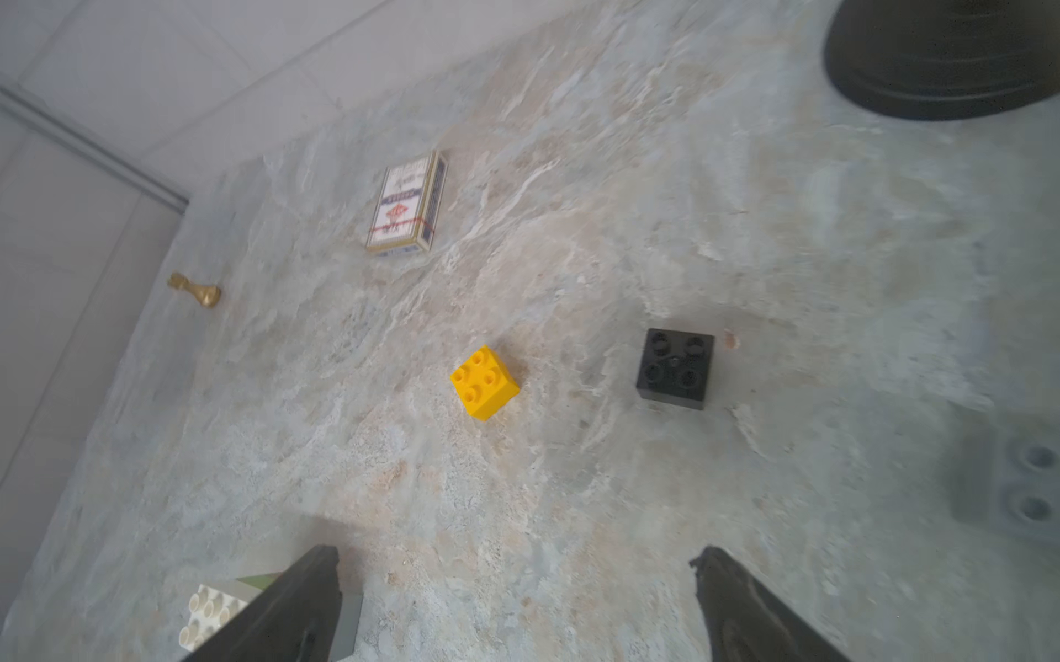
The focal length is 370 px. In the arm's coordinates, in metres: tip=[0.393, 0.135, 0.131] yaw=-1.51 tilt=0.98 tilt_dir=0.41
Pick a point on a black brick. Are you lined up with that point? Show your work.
Black brick: pixel (675, 368)
Spot straight below the gripper: (619, 551)
Error right in the picture ≈ 0.042 m
Error up in the picture ≈ 0.079 m
Picture right, in the arm's axes = (cos(yaw), sin(yaw)) = (cos(-1.51), sin(-1.51)) = (0.061, -0.998)
Picture up, in the arm's axes = (-sin(yaw), cos(yaw)) = (0.998, 0.061)
Move = error right · picture right + error up · picture up = 0.042 · (0.061, -0.998) + 0.079 · (0.998, 0.061) = (0.081, -0.037) m
New position = tip + move = (0.393, 0.135) + (0.081, -0.037) = (0.474, 0.098) m
Length of the move = √(0.081² + (-0.037)²) = 0.089 m
Lined up (within 0.02 m)? 0.089 ≥ 0.02, so no
